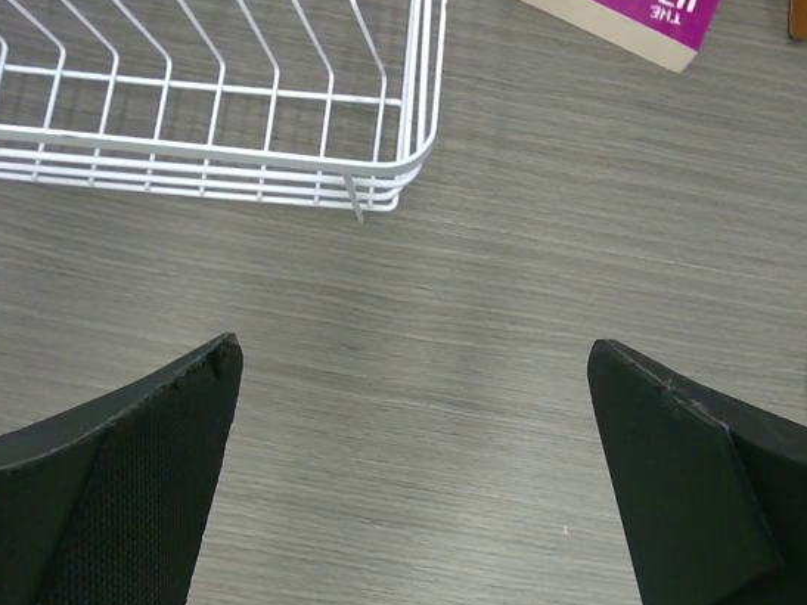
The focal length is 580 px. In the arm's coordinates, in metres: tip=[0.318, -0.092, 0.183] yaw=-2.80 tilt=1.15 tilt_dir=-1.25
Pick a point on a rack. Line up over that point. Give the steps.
Rack: at (223, 62)
Where the gripper would land: (404, 400)
Error right in the picture ≈ -0.110 m
Error up in the picture ≈ 0.193 m
Picture right, in the arm's axes = (cos(yaw), sin(yaw)) = (cos(-2.80), sin(-2.80)) = (-0.942, -0.335)
Picture up, in the arm's axes = (-sin(yaw), cos(yaw)) = (0.335, -0.942)
Move = error right × picture right + error up × picture up = -0.110 × (-0.942, -0.335) + 0.193 × (0.335, -0.942) = (0.168, -0.145) m
New position = tip + move = (0.318, -0.092) + (0.168, -0.145) = (0.486, -0.237) m
Length of the move = √(0.168² + (-0.145)²) = 0.222 m
Already lined up (within 0.02 m)? 0.222 ≥ 0.02, so no
